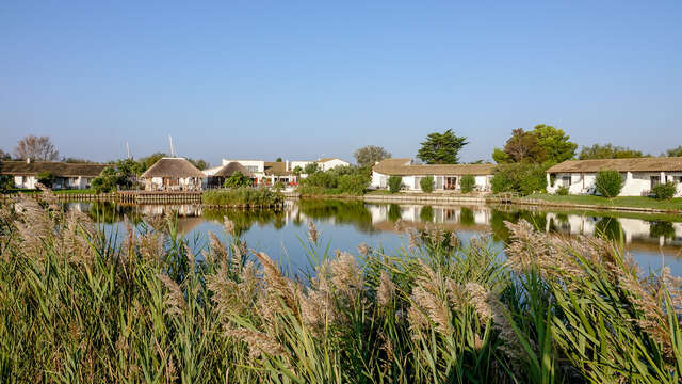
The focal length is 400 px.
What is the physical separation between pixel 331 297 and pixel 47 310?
81.6 inches

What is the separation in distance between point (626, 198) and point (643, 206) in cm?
333

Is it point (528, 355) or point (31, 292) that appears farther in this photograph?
point (31, 292)

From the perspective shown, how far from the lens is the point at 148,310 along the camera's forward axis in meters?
2.77

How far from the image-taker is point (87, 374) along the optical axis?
2.40m

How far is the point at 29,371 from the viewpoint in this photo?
2572 millimetres

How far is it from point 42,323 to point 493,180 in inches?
1682

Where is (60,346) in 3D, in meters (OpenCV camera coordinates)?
(-1.78, 0.98, 2.56)

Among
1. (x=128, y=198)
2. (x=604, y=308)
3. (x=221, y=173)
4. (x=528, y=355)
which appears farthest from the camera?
(x=221, y=173)

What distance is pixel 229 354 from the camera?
8.08ft

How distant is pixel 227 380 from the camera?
6.94ft

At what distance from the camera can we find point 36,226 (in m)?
3.05

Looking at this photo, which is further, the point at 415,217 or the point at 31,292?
the point at 415,217

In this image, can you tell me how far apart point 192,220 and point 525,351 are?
27.5m

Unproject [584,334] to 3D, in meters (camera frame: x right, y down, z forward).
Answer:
(1.13, 0.66, 1.87)

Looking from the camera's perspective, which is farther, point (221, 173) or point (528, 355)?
point (221, 173)

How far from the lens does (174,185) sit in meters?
51.0

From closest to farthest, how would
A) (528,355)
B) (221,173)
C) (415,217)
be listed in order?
(528,355)
(415,217)
(221,173)

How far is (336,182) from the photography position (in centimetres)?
5169

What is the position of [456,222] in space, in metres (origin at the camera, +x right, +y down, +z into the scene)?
(7.06, 1.86, 24.70)

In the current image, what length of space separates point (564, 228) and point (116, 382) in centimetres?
2259

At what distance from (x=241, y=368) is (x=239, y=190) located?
117ft

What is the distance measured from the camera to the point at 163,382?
6.95 ft
